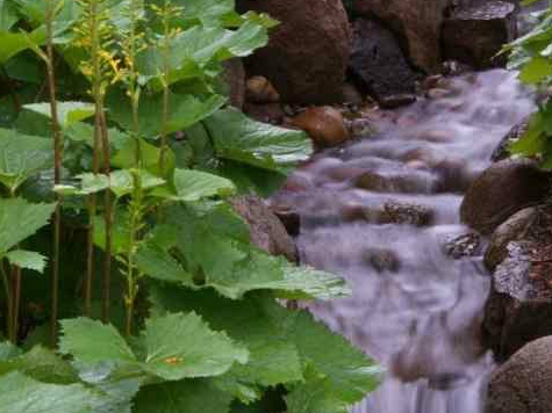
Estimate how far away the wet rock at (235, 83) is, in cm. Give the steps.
Endpoints: (233, 58), (233, 106)
Real size ≈ 19.8 cm
Size in pixels = 106 − 58 = 48 px
Focal length ≈ 1220 px
Distance from the camera = focal length × real size ÷ size in pixels = 1220 × 19.8 ÷ 48 = 503.2 cm
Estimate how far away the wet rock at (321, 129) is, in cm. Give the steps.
Endpoints: (293, 125), (350, 125)
Real size ≈ 25.6 cm
Size in pixels = 350 − 293 = 57 px
Distance from the camera = focal length × real size ÷ size in pixels = 1220 × 25.6 ÷ 57 = 547.9 cm
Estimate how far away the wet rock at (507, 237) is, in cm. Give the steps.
Endpoints: (536, 207), (484, 263)
Real size ≈ 26.8 cm
Size in pixels = √((536 − 484)² + (263 − 207)²) = 76 px
Distance from the camera = focal length × real size ÷ size in pixels = 1220 × 26.8 ÷ 76 = 430.2 cm
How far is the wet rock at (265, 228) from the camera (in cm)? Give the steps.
Endpoints: (245, 195), (289, 260)
Real size ≈ 22.9 cm
Size in pixels = √((289 − 245)² + (260 − 195)²) = 78 px
Distance from the camera = focal length × real size ÷ size in pixels = 1220 × 22.9 ÷ 78 = 358.2 cm
